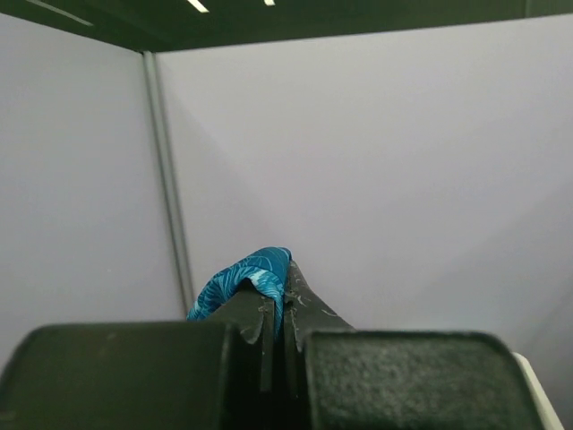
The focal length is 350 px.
Q1. Could you check if pixel [402, 131] is closer to the camera than 440 millimetres?
A: No B: Yes
A1. A

Q2. What depth does the camera see pixel [543, 180] at?
A: 668 millimetres B: 4120 millimetres C: 2247 millimetres D: 1225 millimetres
A2. A

Q3. Depth order question: does pixel [427, 187] come after pixel [123, 227] going away from the camera?
A: Yes B: No
A3. A

Q4. Under 310 millimetres from the camera, pixel [73, 75]?
A: Yes B: No
A4. B

Q5. Give the depth of pixel [11, 193] relative to the camera.
A: 692 millimetres B: 392 millimetres
A5. B

